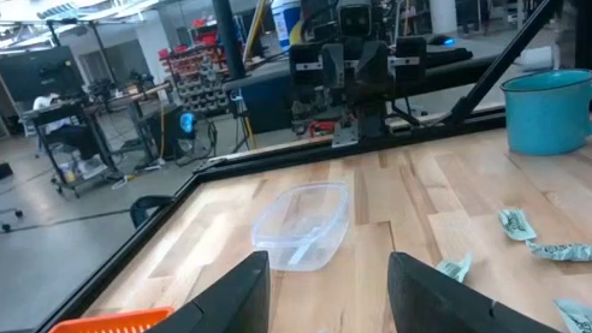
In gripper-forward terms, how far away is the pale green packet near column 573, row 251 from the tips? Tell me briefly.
0.153 m more.
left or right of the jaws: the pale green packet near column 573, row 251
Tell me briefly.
Right, that's it.
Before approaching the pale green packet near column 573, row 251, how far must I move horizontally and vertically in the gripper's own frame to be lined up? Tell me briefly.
You'd move 0.190 m right and 0.074 m down.
